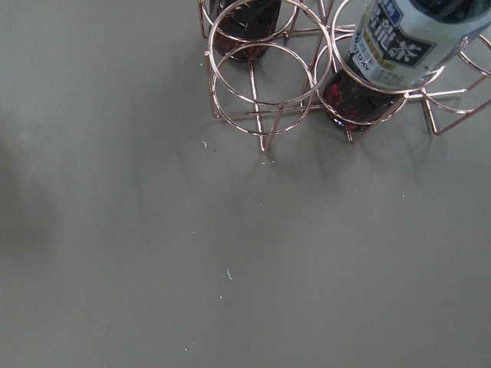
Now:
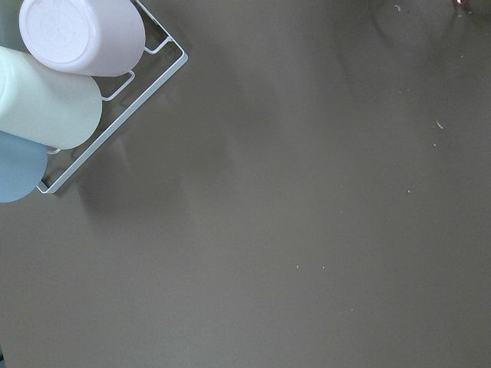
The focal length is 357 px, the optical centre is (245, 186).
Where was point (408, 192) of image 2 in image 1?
[185, 349]
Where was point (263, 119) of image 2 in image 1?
[38, 240]
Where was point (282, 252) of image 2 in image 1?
out of view
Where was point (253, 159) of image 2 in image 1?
[15, 288]
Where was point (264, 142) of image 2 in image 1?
[33, 269]
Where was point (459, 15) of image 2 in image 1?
[263, 163]
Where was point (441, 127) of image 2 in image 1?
[230, 278]
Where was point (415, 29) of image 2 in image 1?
[218, 169]
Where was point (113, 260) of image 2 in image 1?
out of view
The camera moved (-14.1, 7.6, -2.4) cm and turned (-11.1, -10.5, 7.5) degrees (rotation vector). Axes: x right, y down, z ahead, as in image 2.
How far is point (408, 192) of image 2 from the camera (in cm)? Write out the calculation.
Same point in image 1: (185, 349)
Lens distortion: small
Without the rotation = (185, 349) rotated by (11.1, 10.5, -7.5) degrees = (269, 272)
Disparity in x = 269 - 408 = -139 px
Pixels from centre = 269 - 245 = 24 px
Depth = (focal length × move right - pixels from centre × move ahead) / disparity = (357 × (-14.1) - 24 × (-2.4)) / (-139) = (-5033.7 - (-57.6)) / (-139) = -4976.1 / (-139) = 35.8 cm
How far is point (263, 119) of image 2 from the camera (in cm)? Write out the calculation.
Same point in image 1: (38, 240)
Lens distortion: small
Without the rotation = (38, 240) rotated by (11.1, 10.5, -7.5) degrees = (124, 189)
Disparity in x = 124 - 263 = -139 px
Pixels from centre = 124 - 245 = -121 px
Depth = (focal length × move right - pixels from centre × move ahead) / disparity = (357 × (-14.1) - (-121) × (-2.4)) / (-139) = (-5033.7 - 290.4) / (-139) = -5324.1 / (-139) = 38.3 cm
